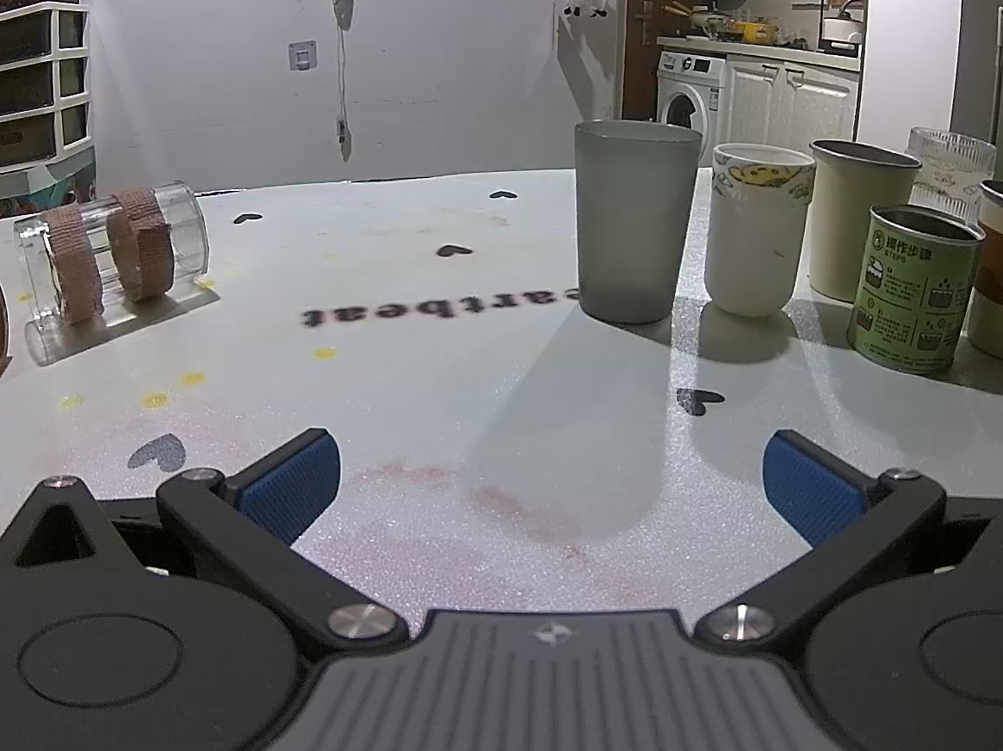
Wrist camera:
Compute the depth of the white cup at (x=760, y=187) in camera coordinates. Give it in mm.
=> 356 millimeters
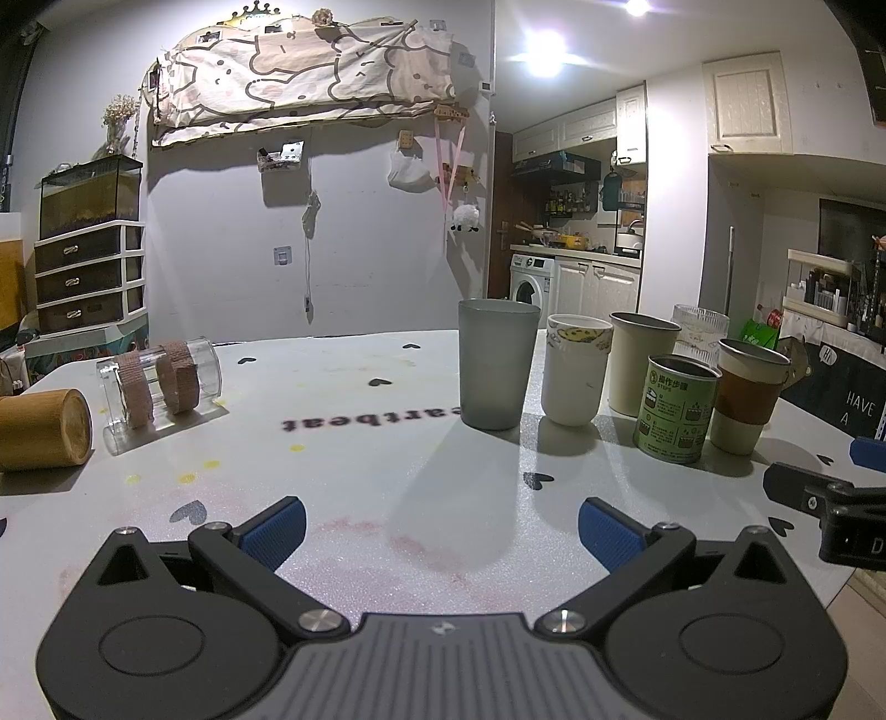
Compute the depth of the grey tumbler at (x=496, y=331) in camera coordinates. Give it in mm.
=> 344 millimeters
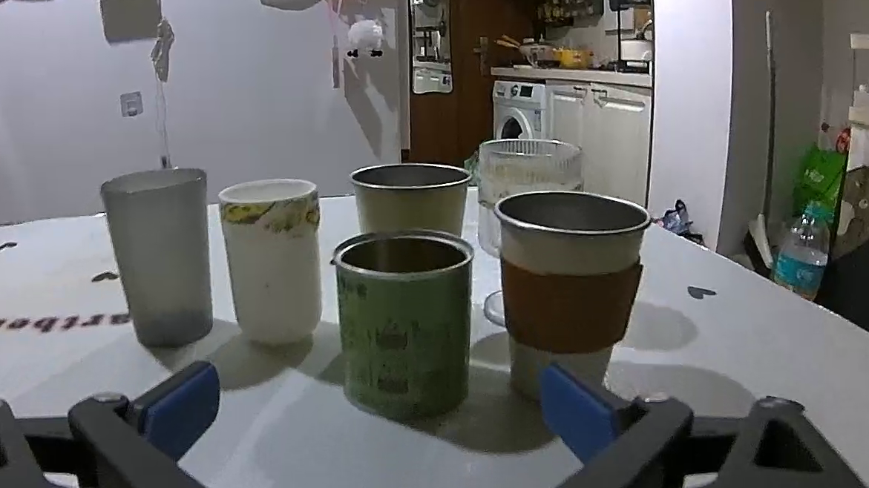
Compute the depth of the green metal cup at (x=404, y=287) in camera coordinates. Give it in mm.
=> 261 millimeters
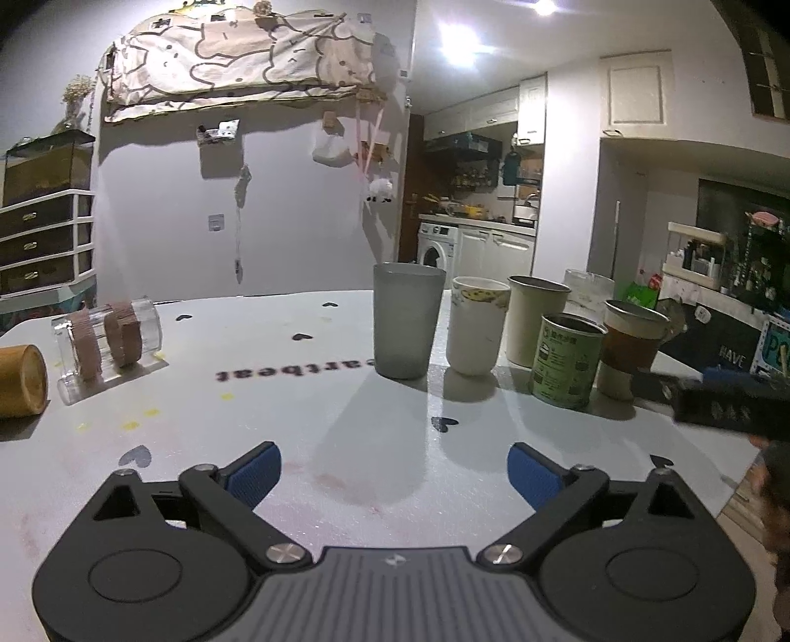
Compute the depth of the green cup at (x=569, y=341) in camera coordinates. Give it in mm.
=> 330 millimeters
